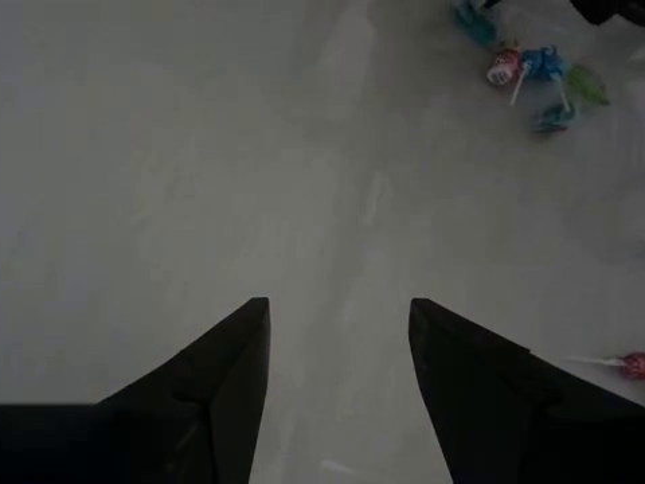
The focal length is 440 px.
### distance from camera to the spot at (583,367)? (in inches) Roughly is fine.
Looks like 13 inches.

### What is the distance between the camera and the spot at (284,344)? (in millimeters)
About 255 millimeters.

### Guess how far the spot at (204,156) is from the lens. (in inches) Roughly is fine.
It's roughly 11 inches from the lens.

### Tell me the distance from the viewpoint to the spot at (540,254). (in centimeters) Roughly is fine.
The camera is 34 centimeters from the spot at (540,254).

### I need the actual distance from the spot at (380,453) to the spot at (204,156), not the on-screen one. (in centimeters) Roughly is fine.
The distance is about 21 centimeters.

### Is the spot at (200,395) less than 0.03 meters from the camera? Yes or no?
no

